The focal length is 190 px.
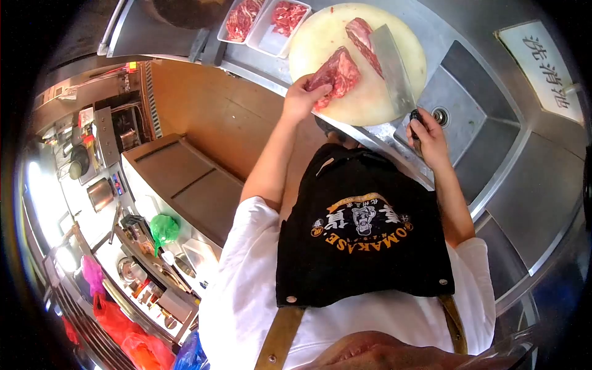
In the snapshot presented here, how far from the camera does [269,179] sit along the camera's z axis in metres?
0.392

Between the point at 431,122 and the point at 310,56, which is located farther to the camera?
the point at 310,56

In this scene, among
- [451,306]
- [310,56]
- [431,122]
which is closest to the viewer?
[451,306]

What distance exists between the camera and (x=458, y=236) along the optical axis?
1.016ft

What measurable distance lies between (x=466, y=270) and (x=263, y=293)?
28.9 centimetres

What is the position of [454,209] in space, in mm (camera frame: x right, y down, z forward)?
(307, 47, 318)

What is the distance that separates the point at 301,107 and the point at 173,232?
1134mm

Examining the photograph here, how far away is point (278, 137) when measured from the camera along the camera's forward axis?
1.272ft

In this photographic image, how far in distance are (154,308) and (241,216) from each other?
10.800ft

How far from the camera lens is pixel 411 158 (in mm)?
546

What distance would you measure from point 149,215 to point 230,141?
3.313 ft

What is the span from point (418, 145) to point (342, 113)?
240 mm

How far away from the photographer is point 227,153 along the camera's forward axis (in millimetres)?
1686

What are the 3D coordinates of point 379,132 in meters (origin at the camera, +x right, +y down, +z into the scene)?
(0.211, -0.171, 0.537)

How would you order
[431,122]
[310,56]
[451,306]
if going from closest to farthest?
[451,306] → [431,122] → [310,56]

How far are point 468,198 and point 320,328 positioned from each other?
3.156 feet

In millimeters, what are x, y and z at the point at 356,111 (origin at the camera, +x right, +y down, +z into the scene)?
(126, -212, 485)

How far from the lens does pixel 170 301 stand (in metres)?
0.700

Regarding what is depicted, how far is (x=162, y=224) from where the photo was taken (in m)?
0.913

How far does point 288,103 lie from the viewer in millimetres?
380

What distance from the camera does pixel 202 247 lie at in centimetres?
103.3
